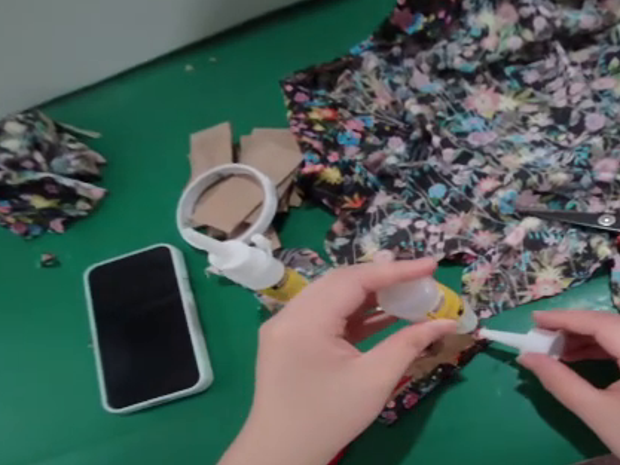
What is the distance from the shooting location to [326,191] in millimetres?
369

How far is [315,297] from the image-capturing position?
19.2 centimetres

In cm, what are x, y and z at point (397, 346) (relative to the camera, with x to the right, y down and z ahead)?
(3.5, 6.3, 19.7)

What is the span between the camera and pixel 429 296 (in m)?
0.203

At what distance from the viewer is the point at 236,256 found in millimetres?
293

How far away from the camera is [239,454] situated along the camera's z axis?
0.190 m

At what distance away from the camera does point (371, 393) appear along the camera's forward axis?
188 millimetres

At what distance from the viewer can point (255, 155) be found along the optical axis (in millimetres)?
427

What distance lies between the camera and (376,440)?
250 mm

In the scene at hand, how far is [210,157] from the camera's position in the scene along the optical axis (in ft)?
1.471
